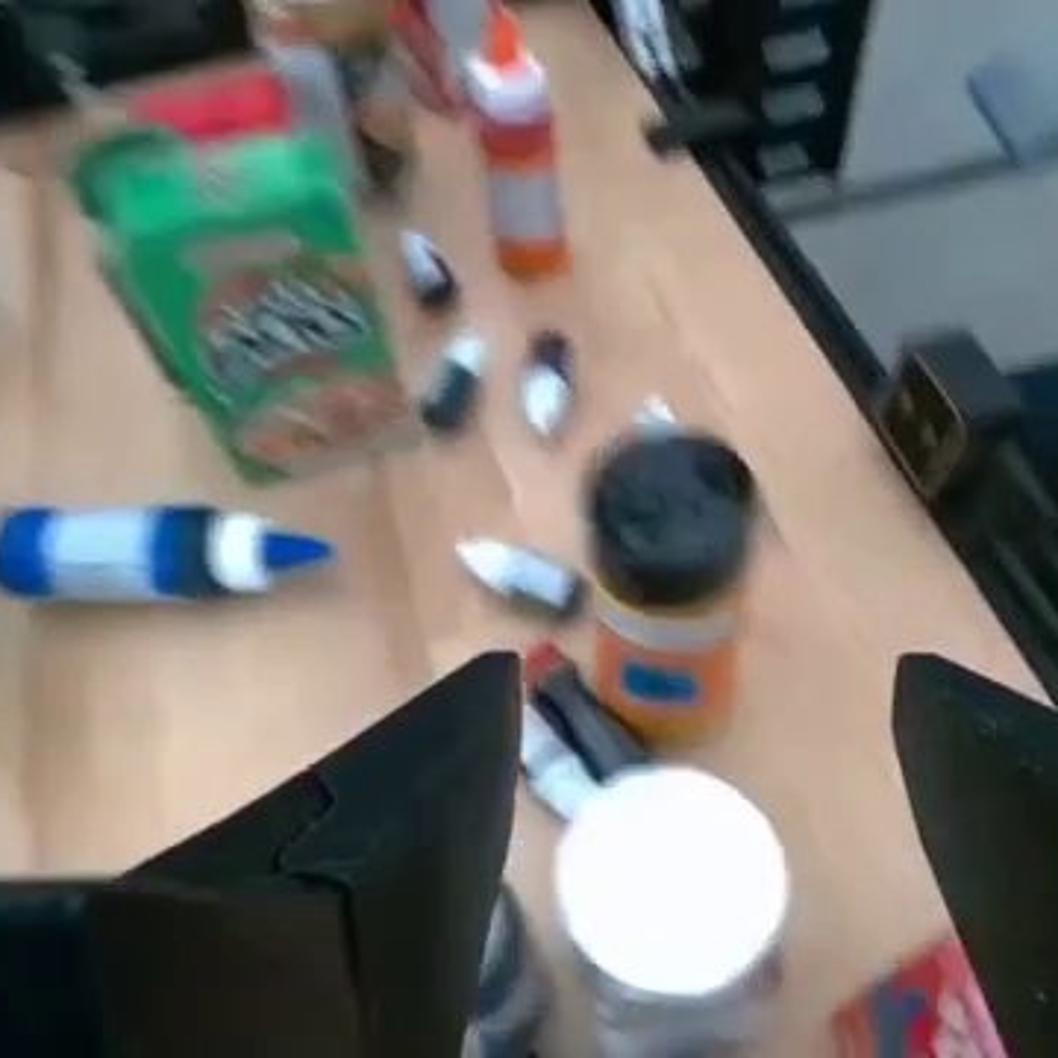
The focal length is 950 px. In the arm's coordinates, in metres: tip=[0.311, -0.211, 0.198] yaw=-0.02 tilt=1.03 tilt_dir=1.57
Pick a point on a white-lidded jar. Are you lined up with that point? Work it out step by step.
White-lidded jar: pixel (668, 856)
Going straight down, the gripper lands at: (690, 959)
Gap right in the picture ≈ -0.004 m
Gap up in the picture ≈ 0.019 m
Picture right, in the arm's axes = (cos(yaw), sin(yaw)) = (cos(-0.02), sin(-0.02)) = (1.000, -0.020)
Picture up, in the arm's axes = (-sin(yaw), cos(yaw)) = (0.020, 1.000)
Move = gap right × picture right + gap up × picture up = -0.004 × (1.000, -0.020) + 0.019 × (0.020, 1.000) = (-0.004, 0.019) m
Target = tip + move = (0.311, -0.211) + (-0.004, 0.019) = (0.307, -0.192) m
Length of the move = √((-0.004)² + 0.019²) = 0.019 m
Lined up (within 0.02 m)? 0.019 < 0.02, so yes
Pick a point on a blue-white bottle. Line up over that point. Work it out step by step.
Blue-white bottle: pixel (113, 553)
Going straight down, the gripper lands at: (690, 959)
Gap right in the picture ≈ -0.196 m
Gap up in the picture ≈ 0.151 m
Picture right, in the arm's axes = (cos(yaw), sin(yaw)) = (cos(-0.02), sin(-0.02)) = (1.000, -0.020)
Picture up, in the arm's axes = (-sin(yaw), cos(yaw)) = (0.020, 1.000)
Move = gap right × picture right + gap up × picture up = -0.196 × (1.000, -0.020) + 0.151 × (0.020, 1.000) = (-0.193, 0.155) m
Target = tip + move = (0.311, -0.211) + (-0.193, 0.155) = (0.118, -0.056) m
Length of the move = √((-0.193)² + 0.155²) = 0.248 m
Already lined up (within 0.02 m)? 0.248 ≥ 0.02, so no
